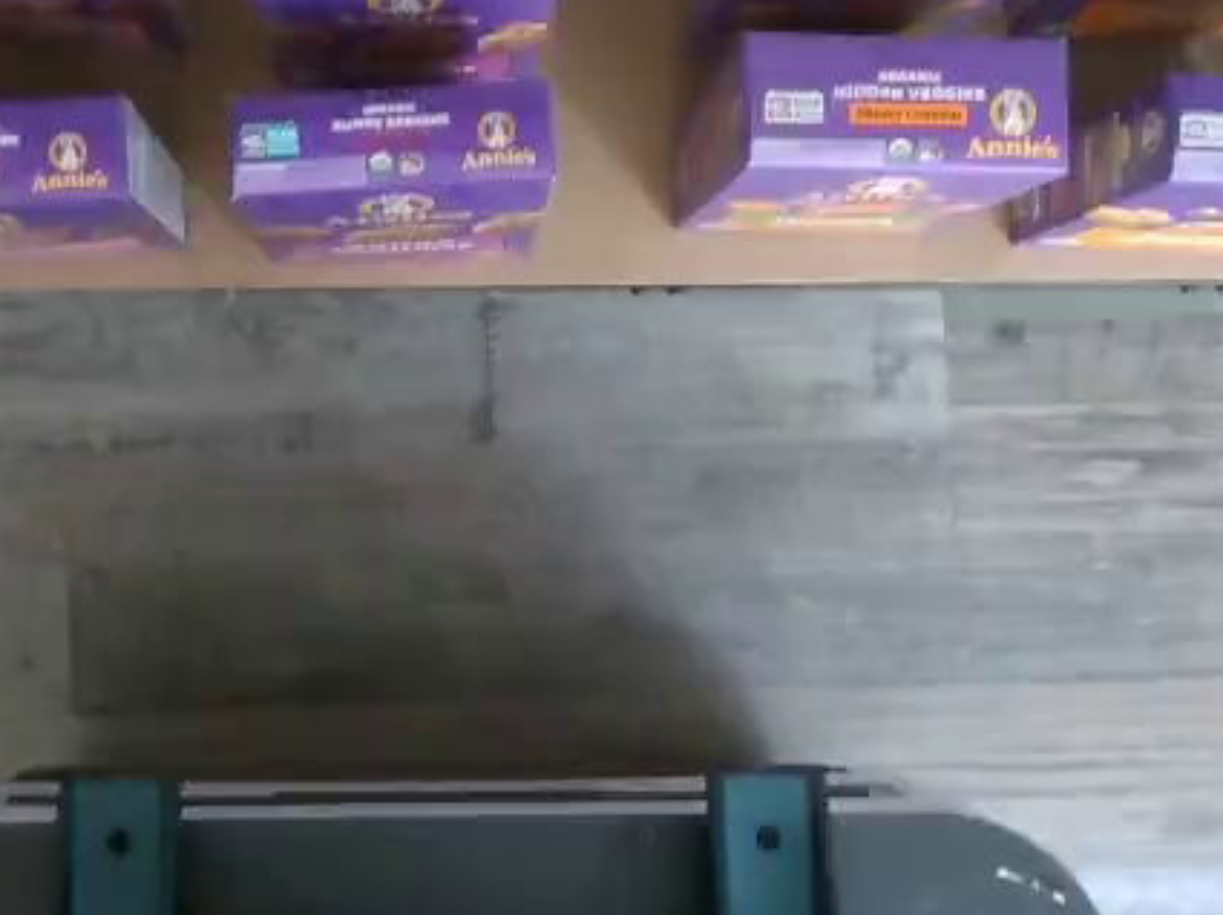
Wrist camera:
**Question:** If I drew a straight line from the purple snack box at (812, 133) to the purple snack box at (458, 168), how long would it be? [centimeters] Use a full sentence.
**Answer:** The purple snack box at (812, 133) and the purple snack box at (458, 168) are 15.2 centimeters apart.

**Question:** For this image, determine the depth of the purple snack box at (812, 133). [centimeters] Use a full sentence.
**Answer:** The distance from the camera to the purple snack box at (812, 133) is 74.1 centimeters.

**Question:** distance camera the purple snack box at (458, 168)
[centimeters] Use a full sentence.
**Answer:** The distance between the lens and the purple snack box at (458, 168) is 73.8 centimeters.

